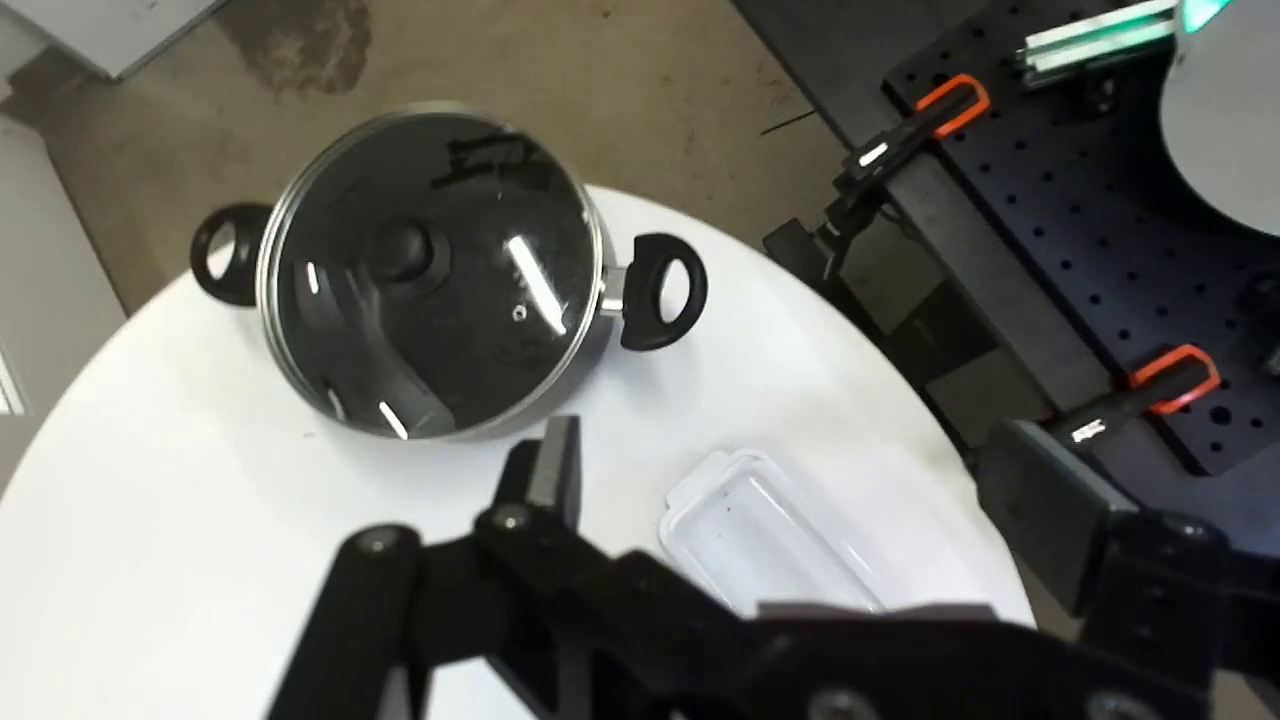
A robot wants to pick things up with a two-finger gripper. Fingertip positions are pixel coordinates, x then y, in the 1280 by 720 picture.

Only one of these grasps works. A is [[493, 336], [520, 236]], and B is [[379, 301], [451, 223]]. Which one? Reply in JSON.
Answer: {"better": "B", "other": "misses"}

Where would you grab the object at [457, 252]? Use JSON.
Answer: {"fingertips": [[405, 313], [435, 214]]}

